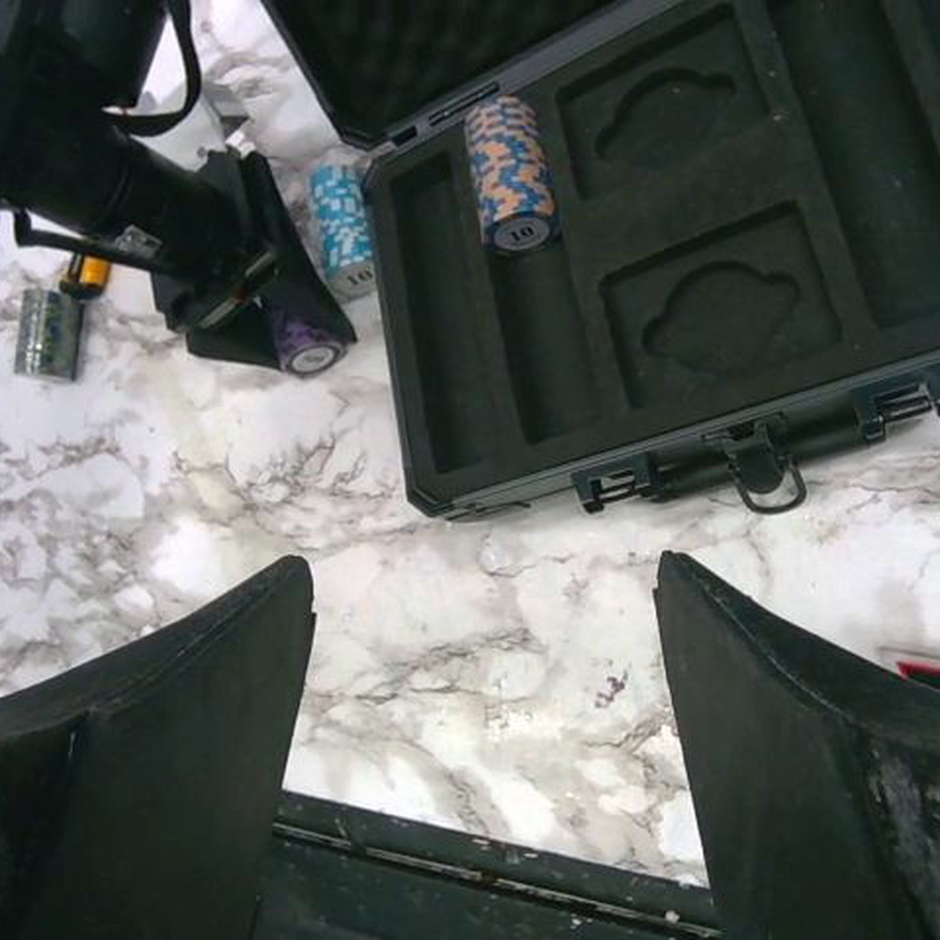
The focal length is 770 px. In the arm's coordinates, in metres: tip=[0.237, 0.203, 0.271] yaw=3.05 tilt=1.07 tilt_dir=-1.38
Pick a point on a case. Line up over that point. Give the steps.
Case: pixel (835, 206)
Going straight down, the gripper lands at: (746, 573)
Error right in the picture ≈ 0.057 m
Error up in the picture ≈ 0.153 m
Picture right, in the arm's axes = (cos(yaw), sin(yaw)) = (cos(3.05), sin(3.05)) = (-0.996, 0.091)
Picture up, in the arm's axes = (-sin(yaw), cos(yaw)) = (-0.091, -0.996)
Move = error right × picture right + error up × picture up = 0.057 × (-0.996, 0.091) + 0.153 × (-0.091, -0.996) = (-0.071, -0.147) m
Goal = tip + move = (0.237, 0.203) + (-0.071, -0.147) = (0.166, 0.056) m
Distance to move = √((-0.071)² + (-0.147)²) = 0.163 m
Already lined up (within 0.02 m)? 0.163 ≥ 0.02, so no
